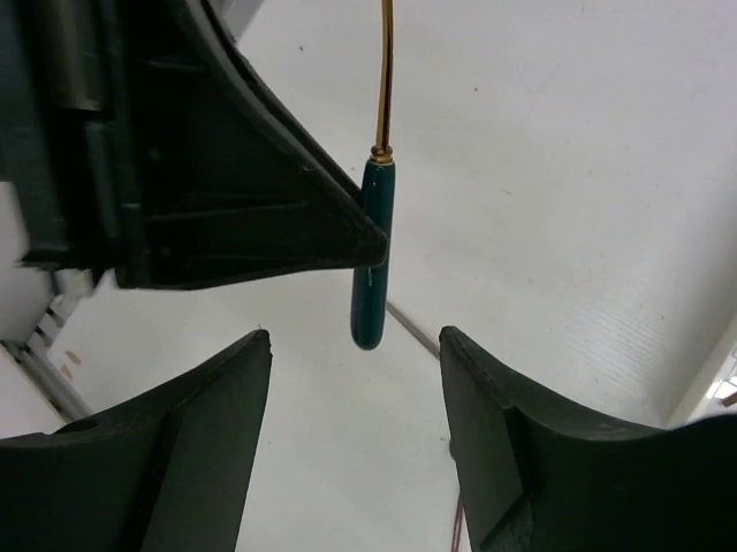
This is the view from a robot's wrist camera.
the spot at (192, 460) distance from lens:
8 centimeters
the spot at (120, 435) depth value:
7 centimeters
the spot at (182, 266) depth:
14 centimeters
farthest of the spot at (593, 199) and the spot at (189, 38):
The spot at (593, 199)
